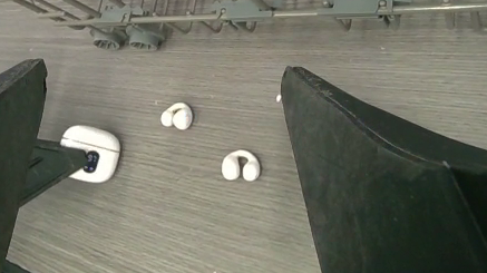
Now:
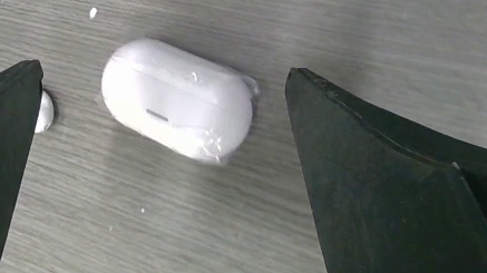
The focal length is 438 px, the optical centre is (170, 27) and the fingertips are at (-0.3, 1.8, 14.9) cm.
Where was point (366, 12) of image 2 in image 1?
[474, 78]
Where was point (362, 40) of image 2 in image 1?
[476, 96]
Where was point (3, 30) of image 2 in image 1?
[215, 116]
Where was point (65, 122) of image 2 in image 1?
[268, 173]
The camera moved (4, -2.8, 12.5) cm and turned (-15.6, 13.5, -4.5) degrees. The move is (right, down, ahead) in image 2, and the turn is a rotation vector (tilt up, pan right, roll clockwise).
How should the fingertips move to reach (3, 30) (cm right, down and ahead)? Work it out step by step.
Same point in image 1: (215, 116)
Lens distortion: small
Corrected for the turn = (215, 116) rotated by (15.6, -13.5, 4.5) degrees = (109, -6)
Shift in x = 109 - 3 = 106 px
Pixels from centre = 109 - 170 = -61 px
Depth = (focal length · move right - pixels from centre · move ahead) / shift = (438 · 4 - (-61) · 12.5) / 106 = (1752 - (-762.5)) / 106 = 2514.5 / 106 = 23.7 cm
Right of the camera = (x - centre x) · depth / focal length = (3 - 170) · 23.7 / 438 = -9.0 cm
Down from the camera = (y - centre y) · depth / focal length = (30 - 27) · 23.7 / 438 = 0.2 cm
Offset = (right, down, depth) - fingertips = (-9.0, 0.2, 23.7) - (-0.3, 1.8, 14.9) = (-8.7, -1.6, 8.8) cm
If I closed now, would that point be between the fingertips? no
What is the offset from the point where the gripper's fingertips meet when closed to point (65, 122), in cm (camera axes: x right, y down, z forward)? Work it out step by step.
Same point in image 1: (268, 173)
Lens distortion: small
Corrected for the turn = (268, 173) rotated by (15.6, -13.5, 4.5) degrees = (154, 49)
Shift in x = 154 - 65 = 89 px
Pixels from centre = 154 - 170 = -16 px
Depth = (focal length · move right - pixels from centre · move ahead) / shift = (438 · 4 - (-16) · 12.5) / 89 = (1752 - (-200)) / 89 = 1952 / 89 = 21.9 cm
Right of the camera = (x - centre x) · depth / focal length = (65 - 170) · 21.9 / 438 = -5.2 cm
Down from the camera = (y - centre y) · depth / focal length = (122 - 27) · 21.9 / 438 = 4.8 cm
Offset = (right, down, depth) - fingertips = (-5.2, 4.8, 21.9) - (-0.3, 1.8, 14.9) = (-4.9, 3.0, 7.0) cm
If I closed now, would that point be between the fingertips? no
